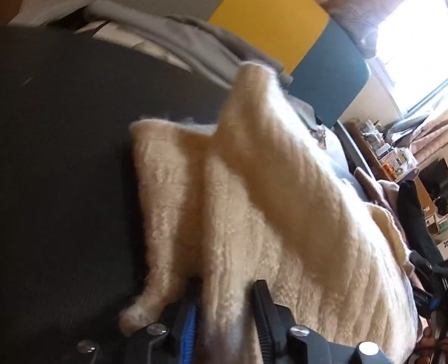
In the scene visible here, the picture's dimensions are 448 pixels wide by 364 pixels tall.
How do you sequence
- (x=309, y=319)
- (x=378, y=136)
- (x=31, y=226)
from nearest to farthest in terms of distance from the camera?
(x=31, y=226)
(x=309, y=319)
(x=378, y=136)

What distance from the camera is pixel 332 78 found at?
897mm

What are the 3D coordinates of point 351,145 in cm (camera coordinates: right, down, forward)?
(58.4, -19.1, 96.6)

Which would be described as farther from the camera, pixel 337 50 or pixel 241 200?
pixel 337 50

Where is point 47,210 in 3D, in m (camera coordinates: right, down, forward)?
(-0.094, 0.011, 0.099)

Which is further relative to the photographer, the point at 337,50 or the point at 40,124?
the point at 337,50

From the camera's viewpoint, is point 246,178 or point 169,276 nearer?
point 169,276

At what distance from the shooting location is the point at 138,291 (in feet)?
0.337

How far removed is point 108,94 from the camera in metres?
0.184

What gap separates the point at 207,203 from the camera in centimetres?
12.7

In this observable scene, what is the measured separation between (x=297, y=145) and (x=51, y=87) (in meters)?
0.201

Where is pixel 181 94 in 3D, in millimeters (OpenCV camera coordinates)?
(-49, -103, 255)

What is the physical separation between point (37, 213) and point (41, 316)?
0.175 ft

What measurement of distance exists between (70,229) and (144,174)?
0.178 feet

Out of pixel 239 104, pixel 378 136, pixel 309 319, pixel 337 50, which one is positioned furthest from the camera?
pixel 378 136

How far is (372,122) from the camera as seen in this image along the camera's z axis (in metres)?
1.400

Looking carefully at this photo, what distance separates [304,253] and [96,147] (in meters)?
0.154

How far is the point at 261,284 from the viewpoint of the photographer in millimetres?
108

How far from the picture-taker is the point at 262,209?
139mm

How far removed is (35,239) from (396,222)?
25.09 inches

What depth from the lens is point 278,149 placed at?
13.9 cm

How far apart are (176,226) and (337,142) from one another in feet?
3.264

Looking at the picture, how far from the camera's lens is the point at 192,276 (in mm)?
115
